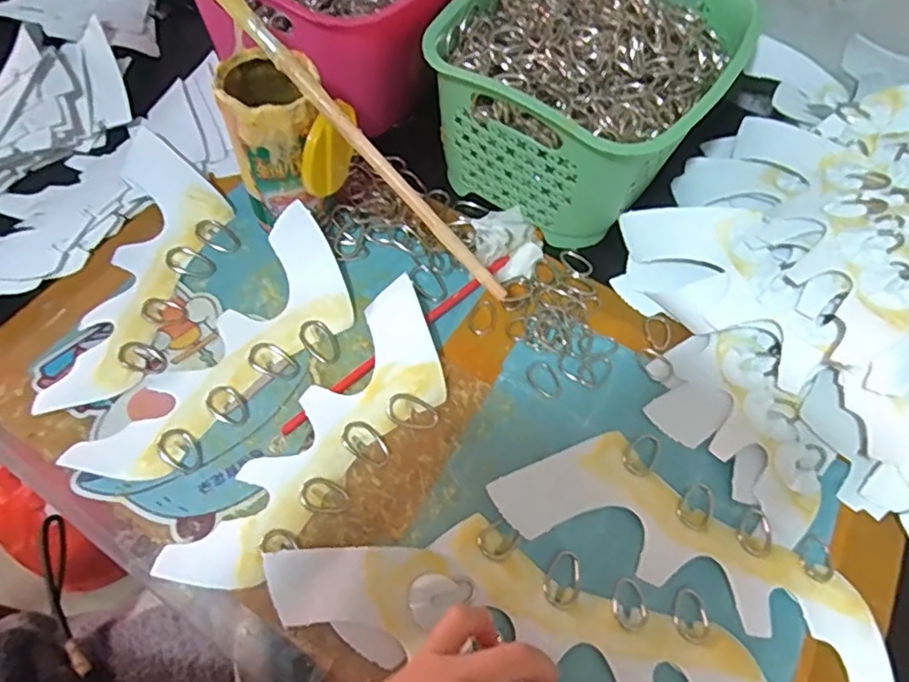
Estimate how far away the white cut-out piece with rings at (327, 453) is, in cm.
38.4
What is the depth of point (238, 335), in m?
0.39
